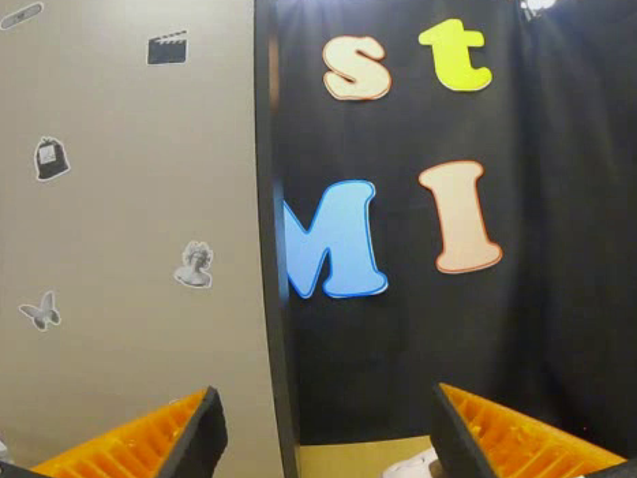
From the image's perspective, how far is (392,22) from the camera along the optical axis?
100.6cm

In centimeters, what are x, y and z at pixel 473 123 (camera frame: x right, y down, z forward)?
(37.1, -30.4, 95.4)

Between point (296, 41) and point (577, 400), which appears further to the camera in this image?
point (296, 41)

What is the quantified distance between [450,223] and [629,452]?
700mm

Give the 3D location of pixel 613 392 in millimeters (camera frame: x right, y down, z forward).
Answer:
(576, 364, 674)

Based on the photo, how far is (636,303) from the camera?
25.97 inches

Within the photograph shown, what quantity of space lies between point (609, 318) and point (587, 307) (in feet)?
0.202

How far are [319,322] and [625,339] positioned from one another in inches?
24.82

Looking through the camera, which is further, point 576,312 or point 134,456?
point 576,312

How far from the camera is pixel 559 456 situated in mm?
92

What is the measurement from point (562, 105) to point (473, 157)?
265 millimetres

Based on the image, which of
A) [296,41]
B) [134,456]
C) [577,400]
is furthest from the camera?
[296,41]

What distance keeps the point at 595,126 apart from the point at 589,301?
42.0cm

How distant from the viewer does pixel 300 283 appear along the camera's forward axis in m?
0.922

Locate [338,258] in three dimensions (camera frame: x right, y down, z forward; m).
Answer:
(0.044, 0.049, 0.928)

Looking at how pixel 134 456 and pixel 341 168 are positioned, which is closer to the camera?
pixel 134 456

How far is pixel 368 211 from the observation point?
37.02 inches

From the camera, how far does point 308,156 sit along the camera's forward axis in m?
0.964

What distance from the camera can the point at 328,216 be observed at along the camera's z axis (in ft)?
3.092

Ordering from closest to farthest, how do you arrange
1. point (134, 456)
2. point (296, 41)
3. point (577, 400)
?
1. point (134, 456)
2. point (577, 400)
3. point (296, 41)

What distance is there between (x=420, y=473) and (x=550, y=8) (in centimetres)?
119.2

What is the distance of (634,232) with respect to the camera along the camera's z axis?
0.678 m

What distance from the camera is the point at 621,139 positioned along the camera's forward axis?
70.5cm
